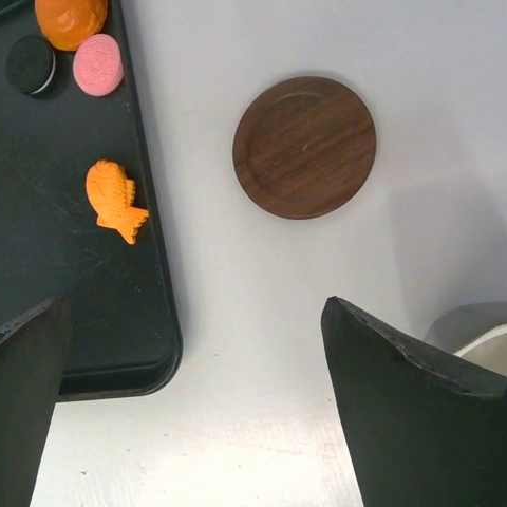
Q1. Sweeping your eyes across from the right edge, would the orange fish pastry be seen before or after the midpoint?
A1. After

Q2. To tow the orange fish pastry toward the nearer side edge of the picture, do you pull it right?
A2. No

